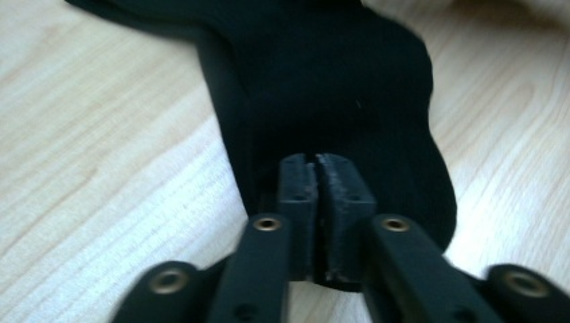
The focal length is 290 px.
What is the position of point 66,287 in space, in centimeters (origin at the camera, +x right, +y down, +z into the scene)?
(-8.6, 4.9, 11.4)

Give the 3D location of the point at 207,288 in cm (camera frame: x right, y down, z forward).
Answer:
(-1.6, 2.6, 6.0)

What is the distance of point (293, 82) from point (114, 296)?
0.119m

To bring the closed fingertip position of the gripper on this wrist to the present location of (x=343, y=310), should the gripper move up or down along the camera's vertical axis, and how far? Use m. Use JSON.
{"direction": "down", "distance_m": 0.048}

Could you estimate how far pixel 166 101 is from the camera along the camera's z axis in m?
0.149

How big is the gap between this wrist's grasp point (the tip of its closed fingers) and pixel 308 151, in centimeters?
1.9

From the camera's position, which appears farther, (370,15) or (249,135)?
(370,15)

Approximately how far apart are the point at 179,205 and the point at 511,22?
0.706ft

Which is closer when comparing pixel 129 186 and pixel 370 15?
pixel 129 186

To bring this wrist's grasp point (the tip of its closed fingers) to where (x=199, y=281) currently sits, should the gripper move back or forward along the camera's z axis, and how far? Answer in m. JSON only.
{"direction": "back", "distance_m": 0.055}

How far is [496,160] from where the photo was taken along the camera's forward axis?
0.451 feet

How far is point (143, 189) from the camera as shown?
0.427 ft

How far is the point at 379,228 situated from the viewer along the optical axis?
0.070 m

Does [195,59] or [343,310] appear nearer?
[343,310]

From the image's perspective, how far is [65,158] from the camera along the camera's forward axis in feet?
0.445

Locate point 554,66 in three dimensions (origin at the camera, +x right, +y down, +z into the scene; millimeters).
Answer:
(149, -53, 161)

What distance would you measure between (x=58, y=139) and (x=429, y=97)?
0.599 ft

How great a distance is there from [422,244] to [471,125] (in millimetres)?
109

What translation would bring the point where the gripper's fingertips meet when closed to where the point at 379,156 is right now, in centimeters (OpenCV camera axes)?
(3.0, -1.0, 1.0)

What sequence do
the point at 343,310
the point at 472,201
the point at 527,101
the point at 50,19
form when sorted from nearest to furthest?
the point at 343,310, the point at 472,201, the point at 527,101, the point at 50,19

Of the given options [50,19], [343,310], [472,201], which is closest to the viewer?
[343,310]

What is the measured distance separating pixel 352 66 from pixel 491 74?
79 millimetres

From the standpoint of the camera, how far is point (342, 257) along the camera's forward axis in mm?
78

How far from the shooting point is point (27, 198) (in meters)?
0.128

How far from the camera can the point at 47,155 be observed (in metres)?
0.136

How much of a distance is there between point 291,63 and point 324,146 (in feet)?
0.177

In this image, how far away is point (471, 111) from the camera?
0.149 m
